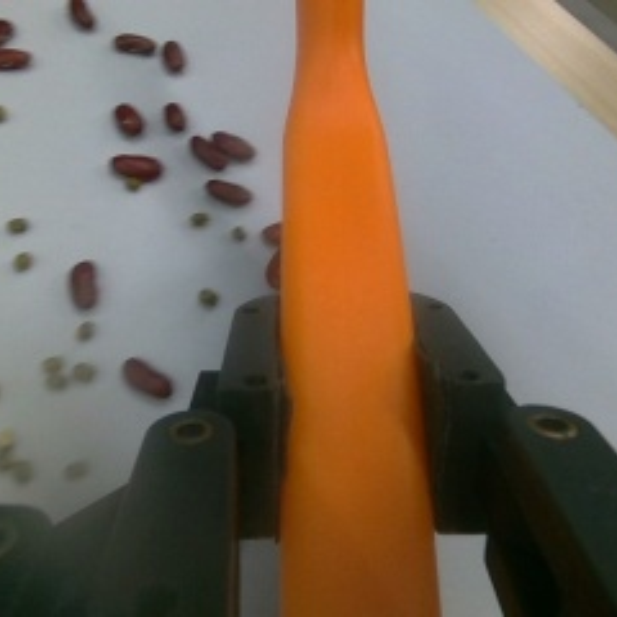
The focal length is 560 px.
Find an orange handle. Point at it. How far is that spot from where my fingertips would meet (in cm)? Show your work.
Where the fingertips would meet: at (333, 340), depth ~ 11.2 cm
Orange handle: at (356, 530), depth ~ 7.5 cm
Ahead = object depth - fingertip depth = 7.5 - 11.2 = -3.7 cm
Right of the fingertips ~ 0.0 cm
Down from the fingertips ~ 2.3 cm
Straight-line distance = sqrt(ahead**2 + right**2 + down**2) = sqrt((-3.7)**2 + 0.0**2 + 2.3**2) = 4.4 cm
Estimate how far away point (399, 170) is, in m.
0.208
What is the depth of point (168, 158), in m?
0.189
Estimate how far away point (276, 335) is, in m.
0.092
